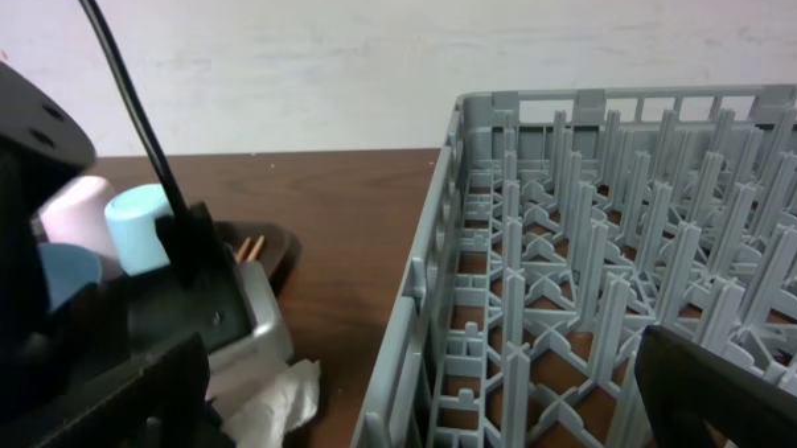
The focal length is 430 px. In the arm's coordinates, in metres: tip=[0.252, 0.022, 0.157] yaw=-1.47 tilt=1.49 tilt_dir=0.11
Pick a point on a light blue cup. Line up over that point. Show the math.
Light blue cup: pixel (139, 205)
Where the gripper would land: below the picture
Gap right in the picture ~ -0.236 m
Gap up in the picture ~ 0.233 m
Picture right, in the arm's axes = (cos(yaw), sin(yaw)) = (cos(-1.47), sin(-1.47)) = (0.101, -0.995)
Picture up, in the arm's axes = (-sin(yaw), cos(yaw)) = (0.995, 0.101)
Move = gap right * picture right + gap up * picture up = -0.236 * (0.101, -0.995) + 0.233 * (0.995, 0.101) = (0.208, 0.258) m
New position = tip + move = (0.252, 0.022) + (0.208, 0.258) = (0.460, 0.280) m
Length of the move = sqrt(0.208**2 + 0.258**2) = 0.331 m
Lined up already (within 0.02 m)? 0.331 >= 0.02, so no
